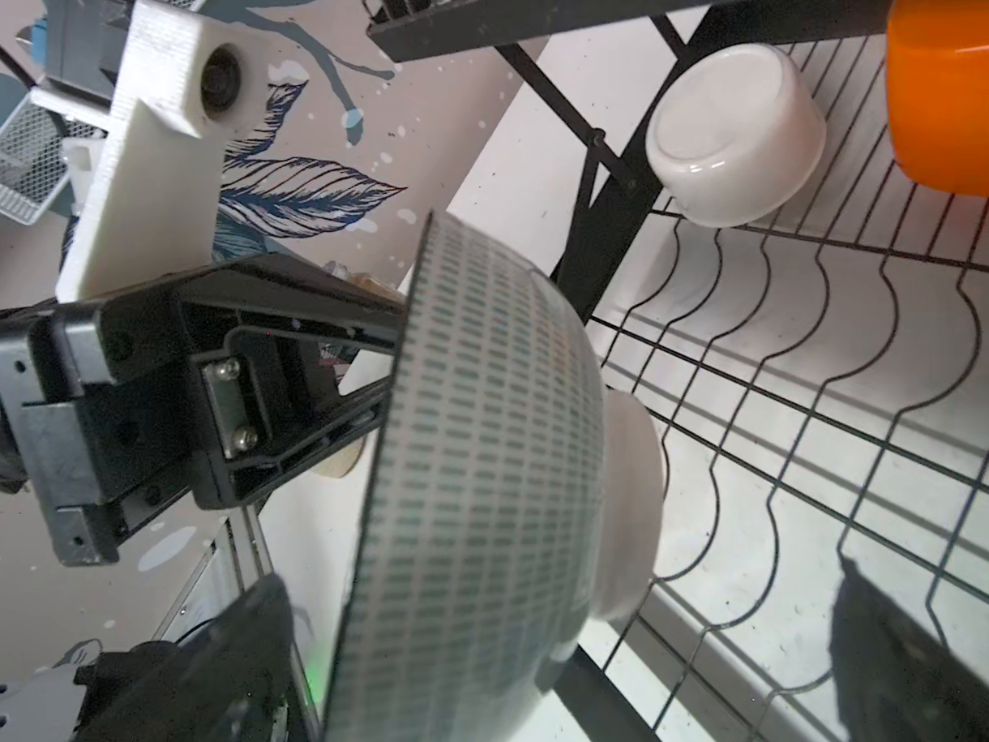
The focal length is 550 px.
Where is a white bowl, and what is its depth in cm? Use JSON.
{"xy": [736, 133], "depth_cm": 32.2}
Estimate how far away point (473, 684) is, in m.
0.078
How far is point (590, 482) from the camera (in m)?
0.095
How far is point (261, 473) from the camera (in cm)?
16.9
